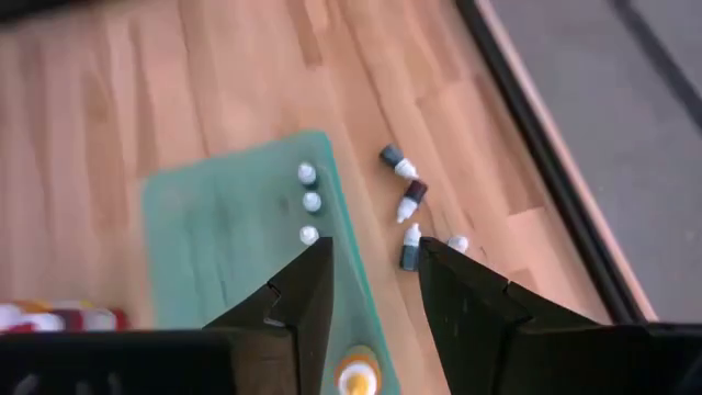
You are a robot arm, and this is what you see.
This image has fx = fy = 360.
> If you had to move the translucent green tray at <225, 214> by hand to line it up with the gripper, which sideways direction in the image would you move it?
right
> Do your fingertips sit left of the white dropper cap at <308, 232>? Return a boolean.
false
